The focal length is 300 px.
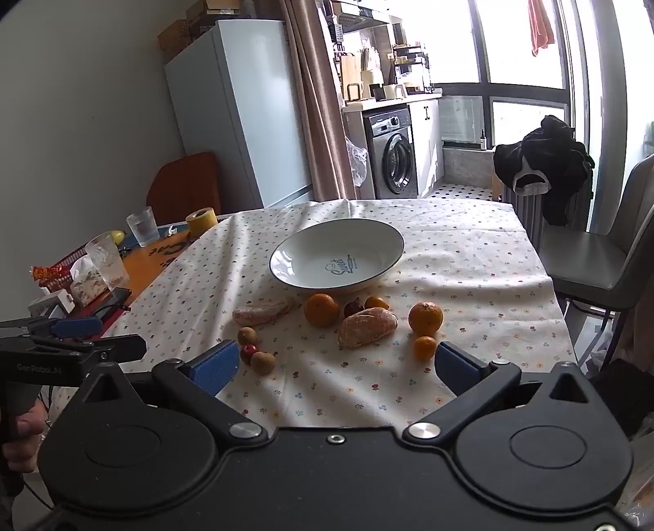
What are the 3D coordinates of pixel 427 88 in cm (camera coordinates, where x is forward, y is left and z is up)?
(233.3, -82.8, 164.9)

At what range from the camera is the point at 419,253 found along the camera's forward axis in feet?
1.569

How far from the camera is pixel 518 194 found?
1102 millimetres

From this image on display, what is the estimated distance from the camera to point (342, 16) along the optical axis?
56.68 inches

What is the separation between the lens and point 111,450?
4.0 centimetres

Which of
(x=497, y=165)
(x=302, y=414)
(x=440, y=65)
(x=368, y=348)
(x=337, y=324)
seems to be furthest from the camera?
(x=440, y=65)

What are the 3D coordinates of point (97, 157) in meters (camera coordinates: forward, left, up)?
(1.004, 1.088, 0.511)

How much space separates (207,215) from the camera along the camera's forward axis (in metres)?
0.721

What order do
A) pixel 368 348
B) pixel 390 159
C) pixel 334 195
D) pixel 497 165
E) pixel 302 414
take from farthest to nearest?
pixel 390 159
pixel 334 195
pixel 497 165
pixel 368 348
pixel 302 414

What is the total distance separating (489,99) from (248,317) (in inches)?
111.60

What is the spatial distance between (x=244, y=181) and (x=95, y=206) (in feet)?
2.418

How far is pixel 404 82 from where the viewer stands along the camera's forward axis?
235.2cm

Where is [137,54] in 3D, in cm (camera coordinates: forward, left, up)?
(97.0, 97.9, 105.5)

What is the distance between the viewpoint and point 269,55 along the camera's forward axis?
106.2 cm

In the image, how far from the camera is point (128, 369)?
0.344 m

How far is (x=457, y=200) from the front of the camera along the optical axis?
64.1 cm

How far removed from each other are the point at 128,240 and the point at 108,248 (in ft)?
1.180

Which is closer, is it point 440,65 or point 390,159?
point 390,159

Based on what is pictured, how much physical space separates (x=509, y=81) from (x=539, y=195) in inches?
68.90

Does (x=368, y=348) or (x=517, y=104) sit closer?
(x=368, y=348)

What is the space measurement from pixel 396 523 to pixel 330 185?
150.6cm

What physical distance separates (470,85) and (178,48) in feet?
7.854

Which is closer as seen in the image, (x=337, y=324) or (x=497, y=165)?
(x=337, y=324)
